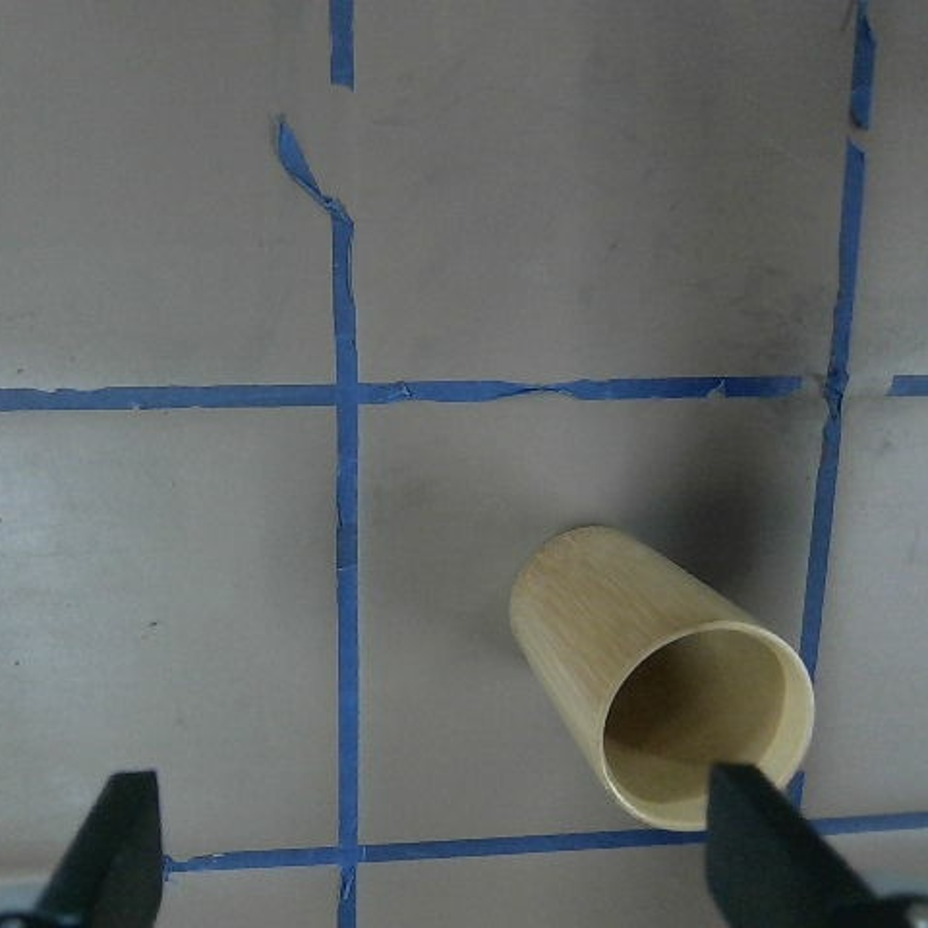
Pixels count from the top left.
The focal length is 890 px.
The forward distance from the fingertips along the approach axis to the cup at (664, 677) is 25.5 cm.
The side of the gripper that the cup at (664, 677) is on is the right.
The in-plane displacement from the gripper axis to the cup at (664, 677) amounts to 12.9 cm right and 6.6 cm down.
